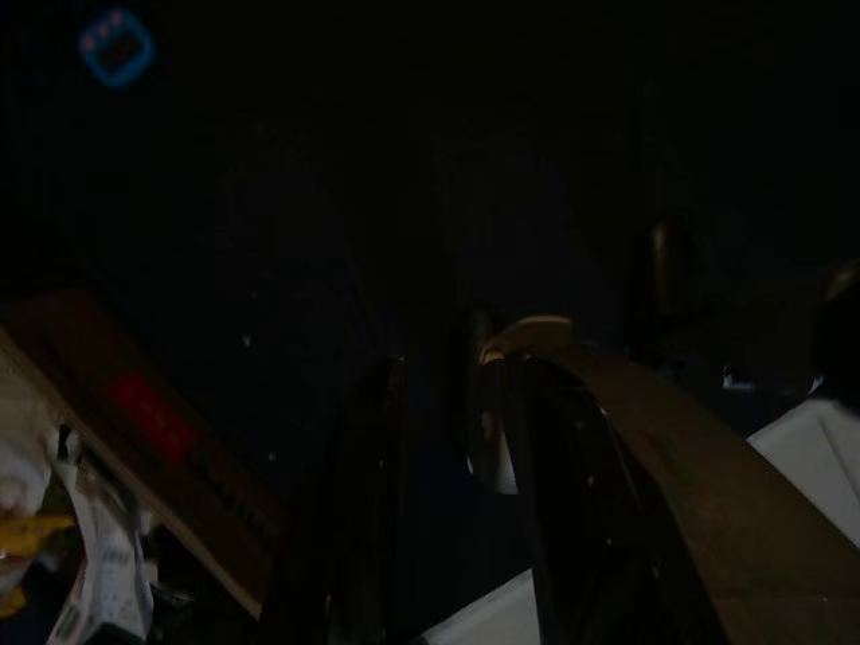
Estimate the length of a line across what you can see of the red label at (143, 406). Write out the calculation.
Physical size: about 9.7 cm
Edges: (117, 379), (186, 452)
Size in pixels = sqrt((186 - 117)^2 + (452 - 379)^2) = 100 px
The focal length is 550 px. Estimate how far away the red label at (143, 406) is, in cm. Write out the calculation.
Distance from the camera = focal length * physical size / size in pixels = 550 * 9.7 / 100 = 53.4 cm
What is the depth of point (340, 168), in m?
0.598
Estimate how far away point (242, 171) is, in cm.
59.0
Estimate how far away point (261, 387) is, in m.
0.629
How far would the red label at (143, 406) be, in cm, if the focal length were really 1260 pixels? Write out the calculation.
Distance from the camera = focal length * physical size / size in pixels = 1260 * 9.7 / 100 = 122.2 cm
